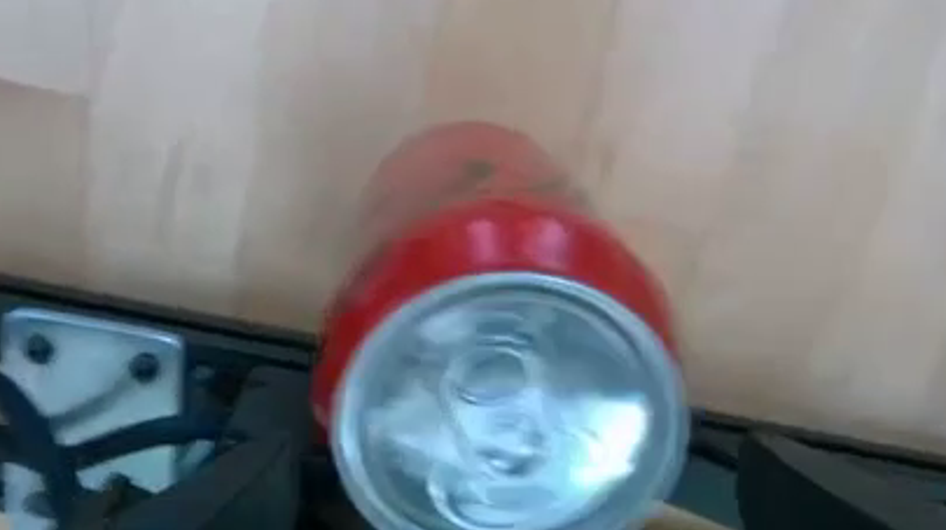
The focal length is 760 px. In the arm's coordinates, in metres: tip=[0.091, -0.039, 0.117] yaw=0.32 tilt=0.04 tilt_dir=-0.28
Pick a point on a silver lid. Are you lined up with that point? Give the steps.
Silver lid: pixel (510, 419)
Spot straight below the gripper: (506, 416)
Error right in the image ≈ 0.000 m
Error up in the image ≈ -0.001 m
Image right, in the arm's axes = (cos(yaw), sin(yaw)) = (cos(0.32), sin(0.32)) = (0.949, 0.315)
Image up, in the arm's axes = (-sin(yaw), cos(yaw)) = (-0.315, 0.949)
Move = error right · image right + error up · image up = 0.000 · (0.949, 0.315) + (-0.001) · (-0.315, 0.949) = (0.000, -0.001) m
Target = tip + move = (0.091, -0.039) + (0.000, -0.001) = (0.091, -0.040) m
Length of the move = √(0.000² + (-0.001)²) = 0.001 m
Lined up (within 0.02 m)? 0.001 < 0.02, so yes
